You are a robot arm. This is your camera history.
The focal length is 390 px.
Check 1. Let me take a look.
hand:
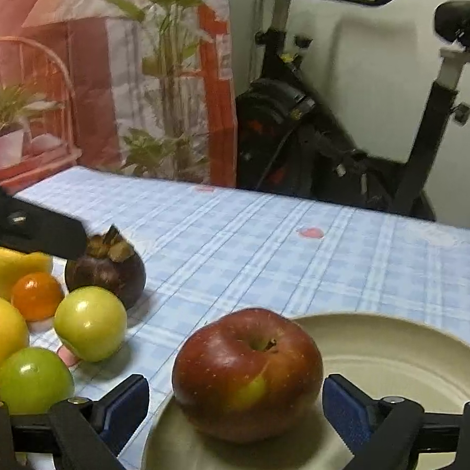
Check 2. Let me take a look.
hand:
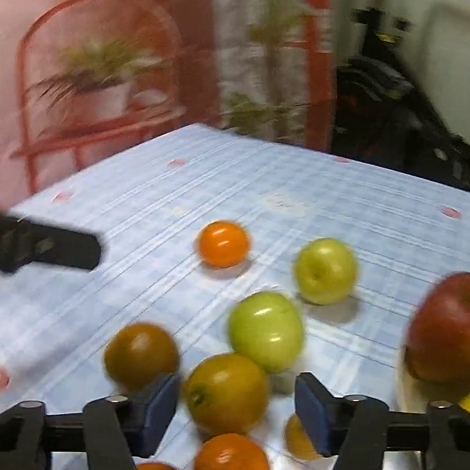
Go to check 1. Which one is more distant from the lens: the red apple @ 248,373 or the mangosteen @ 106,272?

the mangosteen

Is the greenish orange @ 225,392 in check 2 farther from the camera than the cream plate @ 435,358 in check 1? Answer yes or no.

no

